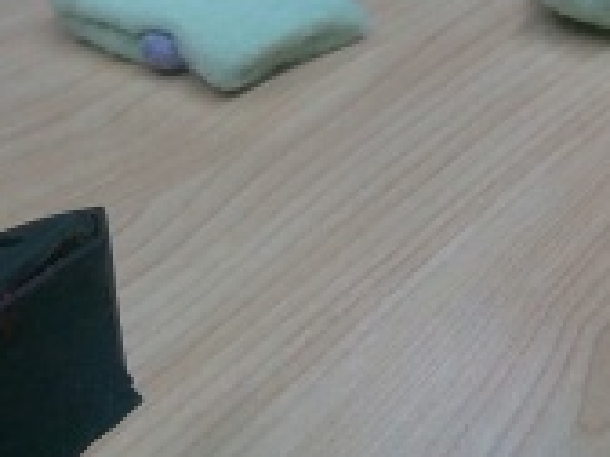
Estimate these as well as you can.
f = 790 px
### distance camera point column 600, row 27
(a) 44.3 cm
(b) 25.2 cm
(b) 25.2 cm

### Distance to point column 92, row 168 exceeds distance to point column 157, row 288 by how much?
(a) 8.3 cm
(b) 4.5 cm
(c) 15.0 cm
(b) 4.5 cm

### Which object, point column 208, row 415 or point column 495, row 201, has more distance to the camera?
(a) point column 495, row 201
(b) point column 208, row 415
(a) point column 495, row 201

### quick check: point column 430, row 408 or point column 223, row 204 closer to cam?
(a) point column 430, row 408
(b) point column 223, row 204
(a) point column 430, row 408

### what is distance between point column 208, row 415 and point column 430, row 408
(a) 4.4 cm
(b) 2.1 cm
(c) 9.5 cm
(d) 1.0 cm
(a) 4.4 cm

### Please give distance of point column 92, row 168 from point column 495, row 201.
(a) 18.0 cm
(b) 11.8 cm
(b) 11.8 cm

